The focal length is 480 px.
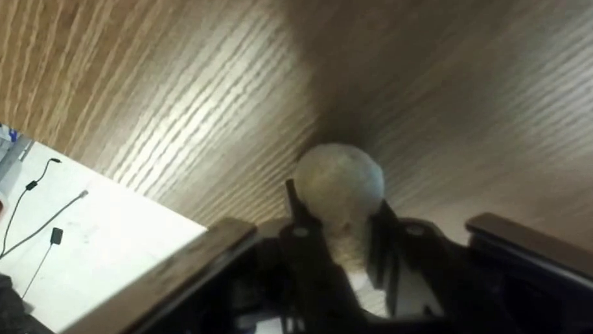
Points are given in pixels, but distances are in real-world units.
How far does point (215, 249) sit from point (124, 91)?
0.240 ft

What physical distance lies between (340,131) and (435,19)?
0.153 feet

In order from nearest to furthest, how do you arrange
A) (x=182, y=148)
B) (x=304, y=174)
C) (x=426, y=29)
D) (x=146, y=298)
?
(x=146, y=298) → (x=426, y=29) → (x=304, y=174) → (x=182, y=148)

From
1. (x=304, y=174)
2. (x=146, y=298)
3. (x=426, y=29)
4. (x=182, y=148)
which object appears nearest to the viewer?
(x=146, y=298)

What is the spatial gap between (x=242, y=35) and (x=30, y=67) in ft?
0.255

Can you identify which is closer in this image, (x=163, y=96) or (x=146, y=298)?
(x=146, y=298)

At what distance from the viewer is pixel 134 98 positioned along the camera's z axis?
0.524 feet

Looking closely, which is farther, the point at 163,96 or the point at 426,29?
the point at 163,96

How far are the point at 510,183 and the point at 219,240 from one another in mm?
100

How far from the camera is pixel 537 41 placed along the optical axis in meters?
0.126

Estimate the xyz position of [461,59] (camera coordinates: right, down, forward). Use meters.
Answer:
(0.044, -0.029, 0.133)

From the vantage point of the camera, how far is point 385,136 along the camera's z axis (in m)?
0.157

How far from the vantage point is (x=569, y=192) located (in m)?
0.163

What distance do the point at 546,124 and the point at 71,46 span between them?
5.76 inches

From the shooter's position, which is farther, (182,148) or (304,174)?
(182,148)

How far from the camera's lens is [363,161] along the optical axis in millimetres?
148

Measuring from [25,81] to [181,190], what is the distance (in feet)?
0.233

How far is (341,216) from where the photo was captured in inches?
5.66

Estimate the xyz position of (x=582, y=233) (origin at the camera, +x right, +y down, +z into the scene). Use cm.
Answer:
(10.0, 2.3, 17.6)

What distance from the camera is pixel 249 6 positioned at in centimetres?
12.9

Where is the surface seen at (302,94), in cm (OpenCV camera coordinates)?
(0.2, -2.3, 14.8)

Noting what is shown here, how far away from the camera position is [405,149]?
160 millimetres

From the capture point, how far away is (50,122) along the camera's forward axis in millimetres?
175
